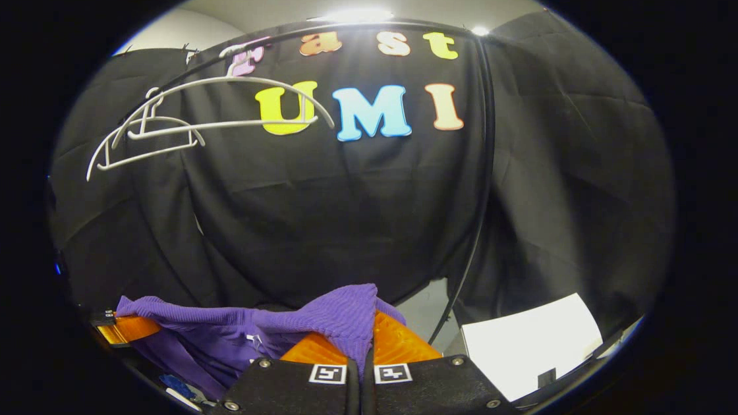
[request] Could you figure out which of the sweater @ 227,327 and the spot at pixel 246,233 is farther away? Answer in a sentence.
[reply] That would be the spot at pixel 246,233.
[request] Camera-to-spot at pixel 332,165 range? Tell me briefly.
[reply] 41.8 inches from the camera.
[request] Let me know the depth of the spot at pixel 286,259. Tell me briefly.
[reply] Roughly 46.8 inches.
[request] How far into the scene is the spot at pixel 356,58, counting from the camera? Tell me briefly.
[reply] Around 35.9 inches.
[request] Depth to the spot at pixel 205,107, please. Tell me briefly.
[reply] Around 32.6 inches.
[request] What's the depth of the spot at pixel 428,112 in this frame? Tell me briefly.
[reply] 41.4 inches from the camera.
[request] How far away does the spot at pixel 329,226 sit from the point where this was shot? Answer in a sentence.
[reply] It's 45.2 inches away.
